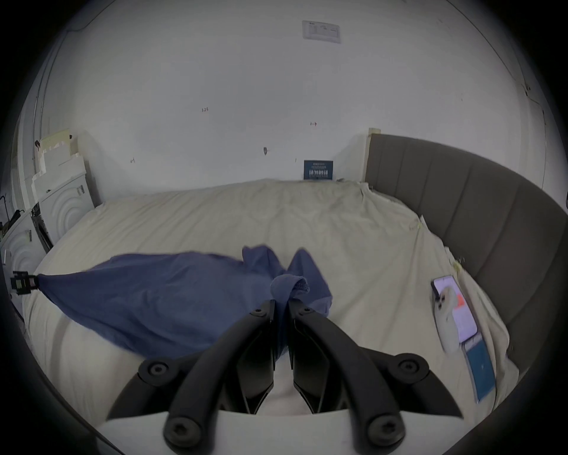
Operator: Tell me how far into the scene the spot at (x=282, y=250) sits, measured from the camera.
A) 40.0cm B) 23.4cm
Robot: A)
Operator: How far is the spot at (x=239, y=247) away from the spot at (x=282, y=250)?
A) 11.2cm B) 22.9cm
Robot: A)
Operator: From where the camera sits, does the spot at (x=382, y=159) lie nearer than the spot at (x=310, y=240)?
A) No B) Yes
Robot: A)
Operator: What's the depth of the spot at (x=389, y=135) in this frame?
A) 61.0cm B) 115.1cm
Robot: A)
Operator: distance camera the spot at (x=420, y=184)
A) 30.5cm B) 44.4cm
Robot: B)
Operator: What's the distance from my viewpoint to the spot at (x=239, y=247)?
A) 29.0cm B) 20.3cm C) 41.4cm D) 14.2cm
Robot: C)
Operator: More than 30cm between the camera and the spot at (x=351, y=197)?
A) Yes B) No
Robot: A)
